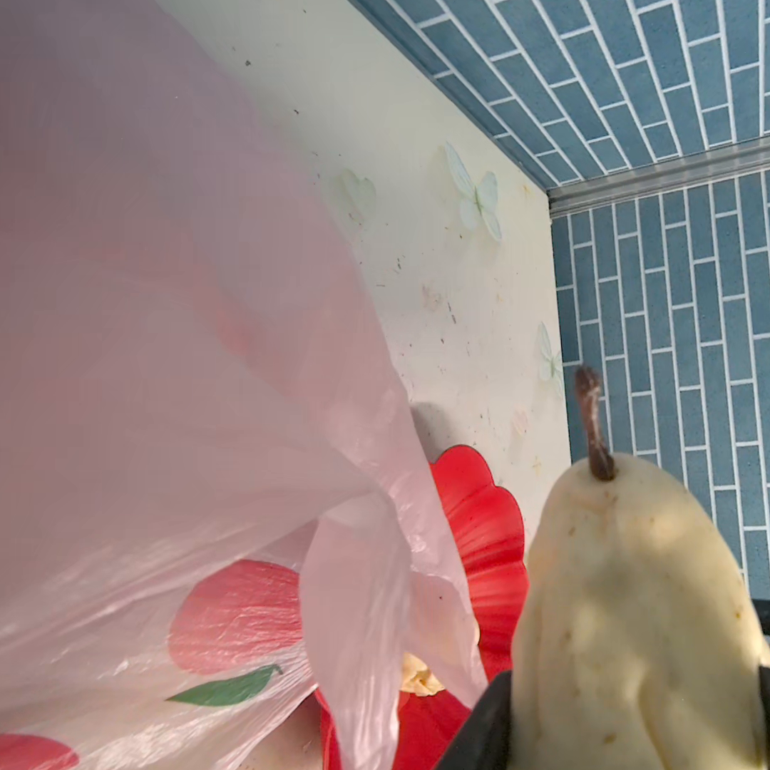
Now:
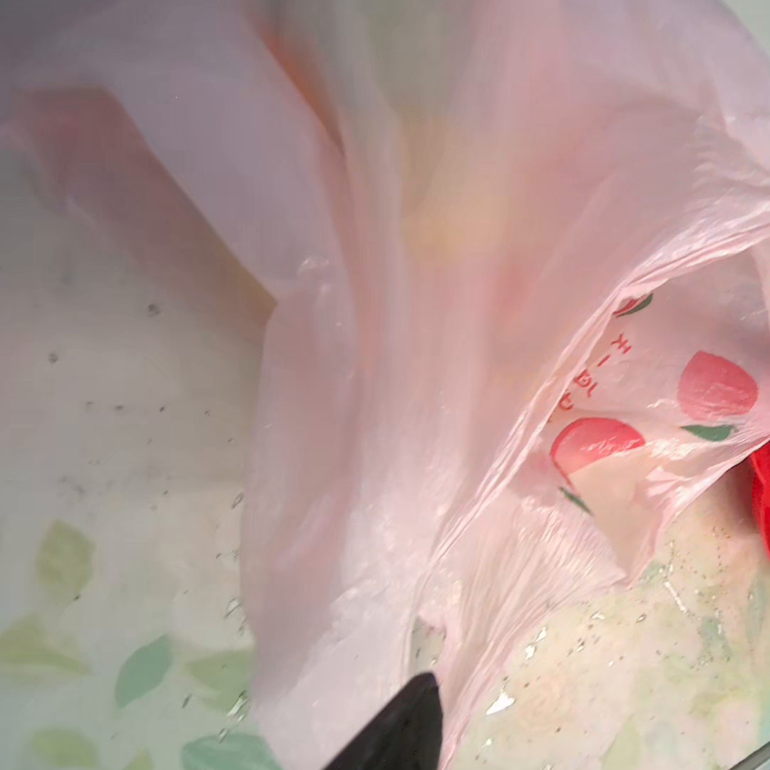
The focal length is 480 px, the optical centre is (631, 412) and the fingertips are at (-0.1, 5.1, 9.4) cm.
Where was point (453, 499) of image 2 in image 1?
out of view
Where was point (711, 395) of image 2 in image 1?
[238, 628]
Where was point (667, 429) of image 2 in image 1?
[138, 713]
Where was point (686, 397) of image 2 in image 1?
[188, 642]
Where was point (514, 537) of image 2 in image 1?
out of view
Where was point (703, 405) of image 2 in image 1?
[222, 647]
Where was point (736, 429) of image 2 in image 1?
[280, 670]
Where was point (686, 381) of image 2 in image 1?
[190, 615]
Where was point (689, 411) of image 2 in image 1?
[192, 663]
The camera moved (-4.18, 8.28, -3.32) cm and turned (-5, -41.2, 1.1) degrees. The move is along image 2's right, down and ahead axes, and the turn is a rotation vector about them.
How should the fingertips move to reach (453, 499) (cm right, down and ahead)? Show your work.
Same point in image 1: out of view, so can't triangulate
Estimated depth ≈ 17.5 cm
Right of the camera ≈ -6.5 cm
Down from the camera ≈ 2.9 cm
Offset = (right, down, depth) - fingertips = (-6.5, 2.9, 17.5) - (-0.1, 5.1, 9.4) = (-6.4, -2.2, 8.1) cm
If I closed now, would that point be between the fingertips? no
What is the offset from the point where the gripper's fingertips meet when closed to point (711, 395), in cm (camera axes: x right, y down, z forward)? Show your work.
Same point in image 1: (238, 628)
Lens distortion: small, but non-square pixels can throw off triangulation
Estimated depth ≈ 33.3 cm
Right of the camera = (x - centre x) × depth / focal length = (711 - 631) × 33.3 / 480 = 5.5 cm
Down from the camera = (y - centre y) × depth / focal length = (395 - 412) × 33.3 / 480 = -1.2 cm
Offset = (right, down, depth) - fingertips = (5.5, -1.2, 33.3) - (-0.1, 5.1, 9.4) = (5.6, -6.3, 23.9) cm
If I closed now, would that point be between the fingertips? no
